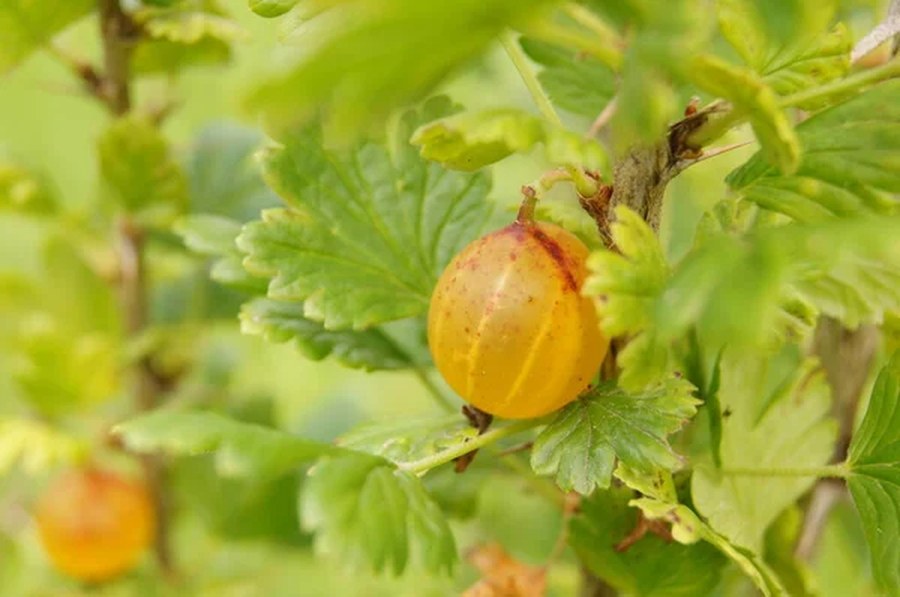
Width-wise, the plant stem at pixel column 470, row 446 comes in at 0.1 centimetres.
The real width of the green serrated leaf at pixel column 362, row 228 is roughly 2.7 centimetres.
From where the picture was taken, the plant stem at pixel column 470, row 446 is about 14.6 centimetres away.
In the comparison between the ripe gooseberry at pixel column 516, row 321 and the brown twig at pixel column 144, row 375, the closer to the camera is the ripe gooseberry.
The width across the ripe gooseberry at pixel column 516, row 321 works out to 1.6 centimetres.
